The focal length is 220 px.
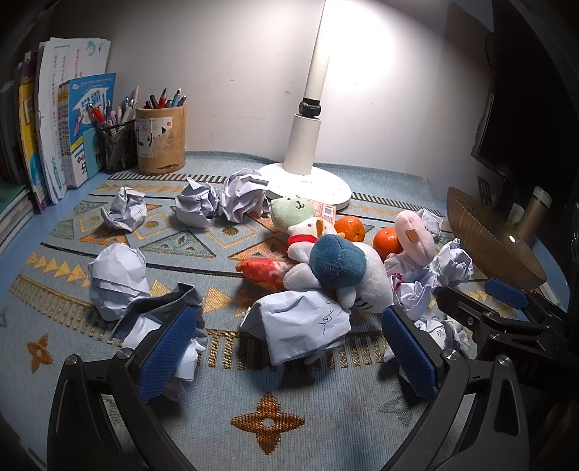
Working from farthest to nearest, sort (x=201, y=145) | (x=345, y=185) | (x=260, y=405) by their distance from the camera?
(x=201, y=145) → (x=345, y=185) → (x=260, y=405)

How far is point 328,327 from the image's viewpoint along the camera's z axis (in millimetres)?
125

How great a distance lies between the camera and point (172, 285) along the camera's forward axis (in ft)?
0.57

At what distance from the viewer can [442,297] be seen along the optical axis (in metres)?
0.13

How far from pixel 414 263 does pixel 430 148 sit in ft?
1.31

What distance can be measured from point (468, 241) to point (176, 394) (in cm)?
37.8

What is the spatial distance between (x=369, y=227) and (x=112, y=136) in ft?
1.62

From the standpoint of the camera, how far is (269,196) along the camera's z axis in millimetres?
310

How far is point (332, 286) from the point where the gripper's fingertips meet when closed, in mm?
29

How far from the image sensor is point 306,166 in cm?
36.4

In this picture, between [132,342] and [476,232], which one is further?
[476,232]

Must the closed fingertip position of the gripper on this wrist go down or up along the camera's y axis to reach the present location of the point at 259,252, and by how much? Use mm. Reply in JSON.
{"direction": "up", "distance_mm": 24}

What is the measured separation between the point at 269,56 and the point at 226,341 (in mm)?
438

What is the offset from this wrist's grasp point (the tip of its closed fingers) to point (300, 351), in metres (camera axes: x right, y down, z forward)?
(0.008, 0.029, -0.013)

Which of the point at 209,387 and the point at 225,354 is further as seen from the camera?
the point at 225,354

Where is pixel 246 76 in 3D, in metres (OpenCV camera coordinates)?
(-0.075, -0.305, 0.323)

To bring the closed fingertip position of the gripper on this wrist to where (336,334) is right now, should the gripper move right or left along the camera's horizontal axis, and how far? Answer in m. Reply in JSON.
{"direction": "right", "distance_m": 0.030}

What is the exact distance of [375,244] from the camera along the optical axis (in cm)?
25.0

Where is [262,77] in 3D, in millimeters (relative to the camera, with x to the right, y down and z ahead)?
(-44, -302, 327)

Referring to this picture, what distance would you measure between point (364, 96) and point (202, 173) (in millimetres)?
346

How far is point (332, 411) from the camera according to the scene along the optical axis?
115mm

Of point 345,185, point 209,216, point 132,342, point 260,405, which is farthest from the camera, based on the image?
point 345,185

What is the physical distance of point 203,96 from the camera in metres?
0.34

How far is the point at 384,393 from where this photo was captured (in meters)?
0.13

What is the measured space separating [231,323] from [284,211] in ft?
0.39

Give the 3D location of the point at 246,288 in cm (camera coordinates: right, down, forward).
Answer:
(-3.5, 4.1, 18.9)

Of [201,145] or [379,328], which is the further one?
[201,145]
